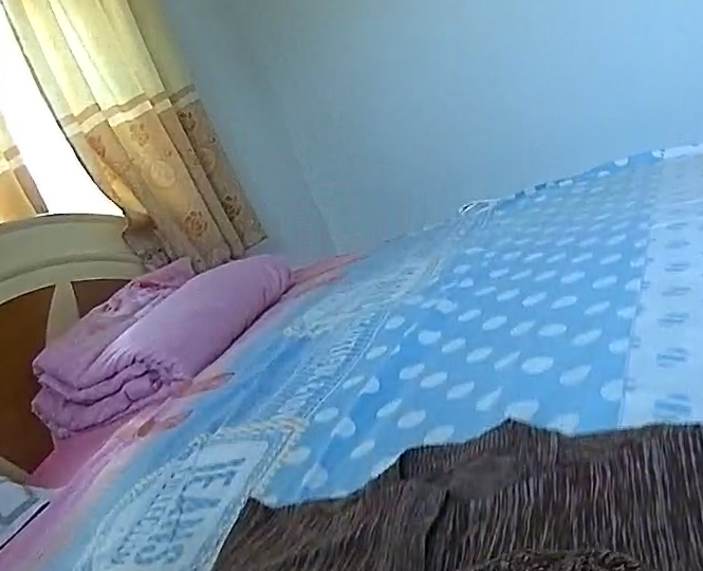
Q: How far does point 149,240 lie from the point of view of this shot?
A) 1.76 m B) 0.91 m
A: A
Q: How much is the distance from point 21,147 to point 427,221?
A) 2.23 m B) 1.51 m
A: B
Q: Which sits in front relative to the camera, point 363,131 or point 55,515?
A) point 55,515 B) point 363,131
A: A
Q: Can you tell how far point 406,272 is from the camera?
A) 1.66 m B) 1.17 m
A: B
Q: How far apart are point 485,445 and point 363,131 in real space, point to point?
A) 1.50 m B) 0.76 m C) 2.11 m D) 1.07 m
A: C
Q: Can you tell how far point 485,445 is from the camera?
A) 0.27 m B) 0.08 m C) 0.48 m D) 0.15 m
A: C
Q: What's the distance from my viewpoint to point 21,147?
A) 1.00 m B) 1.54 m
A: B
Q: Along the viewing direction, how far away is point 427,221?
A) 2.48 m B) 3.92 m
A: A
